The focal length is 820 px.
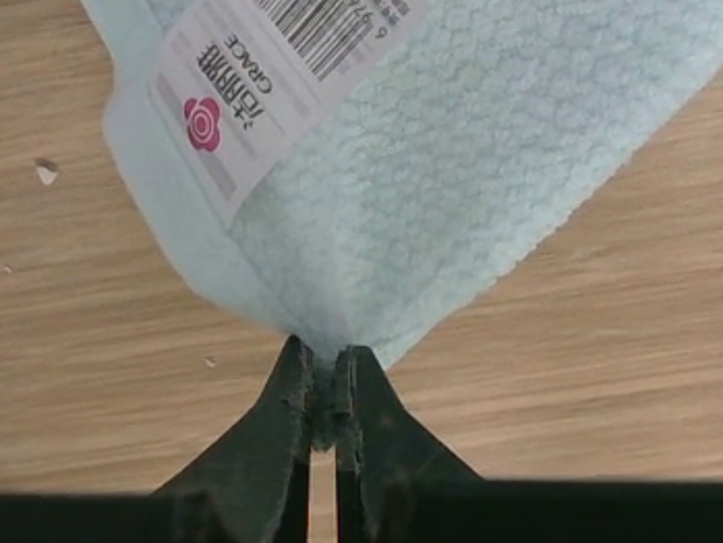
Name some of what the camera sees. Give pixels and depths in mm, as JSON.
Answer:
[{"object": "mint towel", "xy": [514, 11], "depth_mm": 149}]

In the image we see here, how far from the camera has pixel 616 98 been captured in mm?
152

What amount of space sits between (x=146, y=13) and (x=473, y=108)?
0.220 feet

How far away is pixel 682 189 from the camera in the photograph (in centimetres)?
18.4

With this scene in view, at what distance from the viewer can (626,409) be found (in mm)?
214

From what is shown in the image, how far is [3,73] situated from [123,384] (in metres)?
0.082

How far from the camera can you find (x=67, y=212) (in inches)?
7.28

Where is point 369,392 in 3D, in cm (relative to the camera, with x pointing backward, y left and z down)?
(-11.8, -0.1, 1.7)

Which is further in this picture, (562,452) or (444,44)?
(562,452)

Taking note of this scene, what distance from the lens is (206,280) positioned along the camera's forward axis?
16.9 cm

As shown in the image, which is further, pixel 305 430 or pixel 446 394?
pixel 446 394

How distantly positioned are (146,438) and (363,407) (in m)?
0.124

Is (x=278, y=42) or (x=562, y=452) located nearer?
(x=278, y=42)

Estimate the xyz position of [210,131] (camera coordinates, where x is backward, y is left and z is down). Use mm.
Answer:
(-153, 29, -26)

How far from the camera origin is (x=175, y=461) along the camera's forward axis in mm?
221

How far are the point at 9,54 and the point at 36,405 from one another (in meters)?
0.092

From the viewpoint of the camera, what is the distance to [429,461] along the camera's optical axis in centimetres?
9.1

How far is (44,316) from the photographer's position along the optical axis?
0.198 m
